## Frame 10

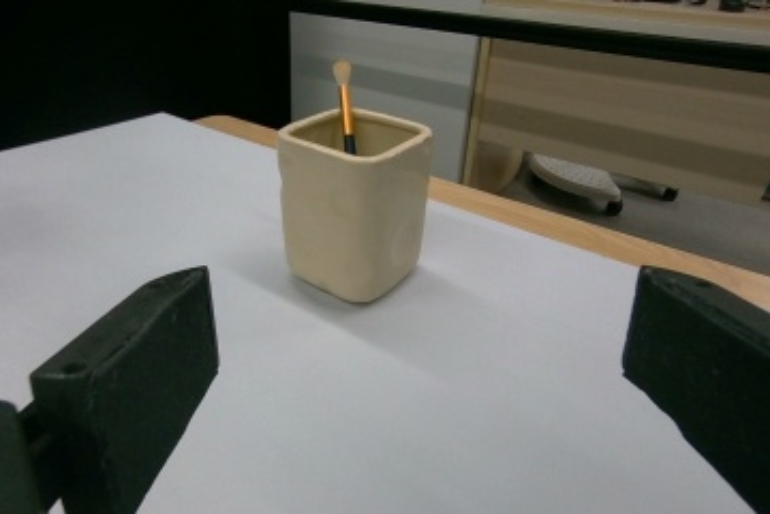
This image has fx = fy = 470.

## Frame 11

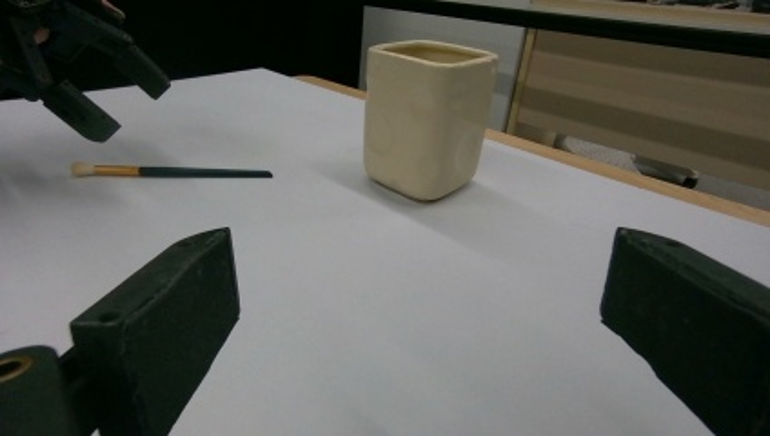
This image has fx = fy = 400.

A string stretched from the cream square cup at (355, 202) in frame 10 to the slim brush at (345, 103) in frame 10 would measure 9.6 cm.
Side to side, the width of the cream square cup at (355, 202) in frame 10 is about 9.2 cm.
